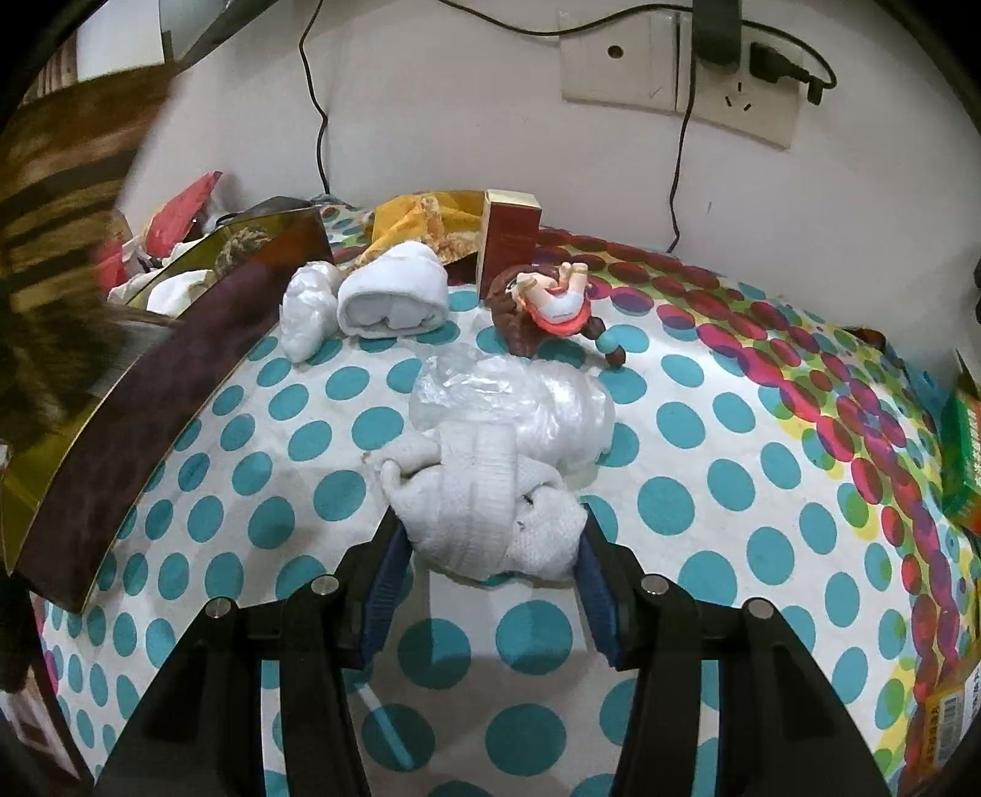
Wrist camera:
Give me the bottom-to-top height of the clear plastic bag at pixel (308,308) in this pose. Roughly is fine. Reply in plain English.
The clear plastic bag at pixel (308,308) rises 4 centimetres from the table.

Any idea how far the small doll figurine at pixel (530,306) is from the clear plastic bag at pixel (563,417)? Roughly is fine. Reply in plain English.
The straight-line distance between the small doll figurine at pixel (530,306) and the clear plastic bag at pixel (563,417) is 6 centimetres.

